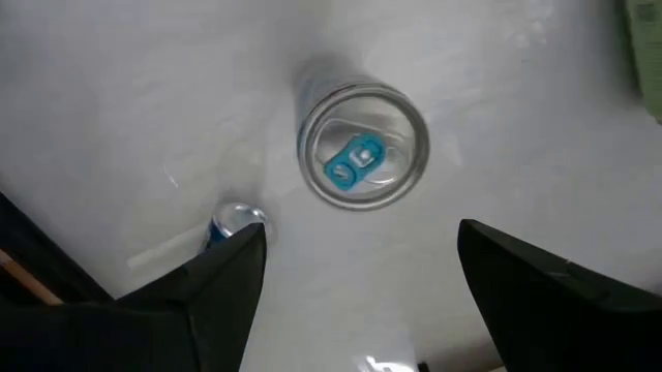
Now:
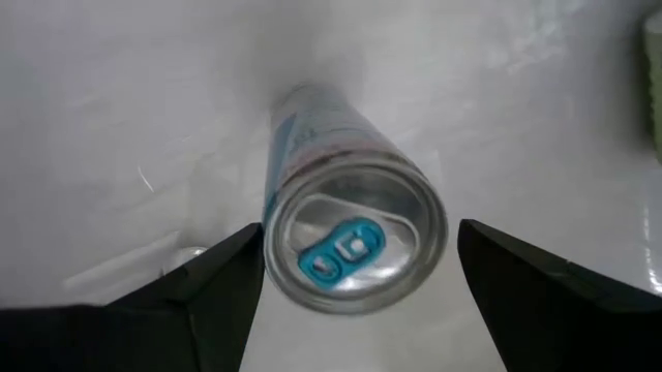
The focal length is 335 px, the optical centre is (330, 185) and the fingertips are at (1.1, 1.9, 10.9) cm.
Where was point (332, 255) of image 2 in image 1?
[348, 163]
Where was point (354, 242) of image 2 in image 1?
[363, 152]
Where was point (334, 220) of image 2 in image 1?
[347, 137]
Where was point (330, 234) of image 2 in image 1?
[345, 147]
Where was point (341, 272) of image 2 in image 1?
[356, 176]
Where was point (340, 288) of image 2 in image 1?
[356, 190]
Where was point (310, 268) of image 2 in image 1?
[333, 174]
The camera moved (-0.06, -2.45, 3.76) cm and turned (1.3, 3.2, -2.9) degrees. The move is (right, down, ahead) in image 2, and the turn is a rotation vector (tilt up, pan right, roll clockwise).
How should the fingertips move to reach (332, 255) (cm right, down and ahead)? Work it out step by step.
Same point in image 1: (348, 163)
Lens distortion: small
Corrected for the turn = (348, 163) rotated by (-1.3, -3.2, 2.9) degrees = (330, 171)
Parallax in y = 171 - 255 = -84 px
Pixels from centre = 171 - 185 = -14 px
Depth = (focal length * move down - pixels from centre * move ahead) / parallax = (335 * (-2.45) - (-14) * 3.76) / (-84) = (-820.75 - (-52.64)) / (-84) = -768.11 / (-84) = 9.1 cm
Right of the camera = (x - centre x) * depth / focal length = (332 - 330) * 9.1 / 335 = 0.1 cm
Down from the camera = (y - centre y) * depth / focal length = (255 - 185) * 9.1 / 335 = 1.9 cm
Offset = (right, down, depth) - fingertips = (0.1, 1.9, 9.1) - (1.1, 1.9, 10.9) = (-1.0, 0.0, -1.8) cm
Between the fingers? yes
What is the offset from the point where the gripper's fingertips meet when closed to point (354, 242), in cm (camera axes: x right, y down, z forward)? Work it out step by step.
Same point in image 1: (363, 152)
Lens distortion: small
Corrected for the turn = (363, 152) rotated by (-1.3, -3.2, 2.9) degrees = (346, 161)
Parallax in y = 161 - 242 = -81 px
Pixels from centre = 161 - 185 = -24 px
Depth = (focal length * move down - pixels from centre * move ahead) / parallax = (335 * (-2.45) - (-24) * 3.76) / (-81) = (-820.75 - (-90.24)) / (-81) = -730.51 / (-81) = 9.0 cm
Right of the camera = (x - centre x) * depth / focal length = (354 - 330) * 9.0 / 335 = 0.6 cm
Down from the camera = (y - centre y) * depth / focal length = (242 - 185) * 9.0 / 335 = 1.5 cm
Offset = (right, down, depth) - fingertips = (0.6, 1.5, 9.0) - (1.1, 1.9, 10.9) = (-0.5, -0.4, -1.9) cm
Between the fingers? yes
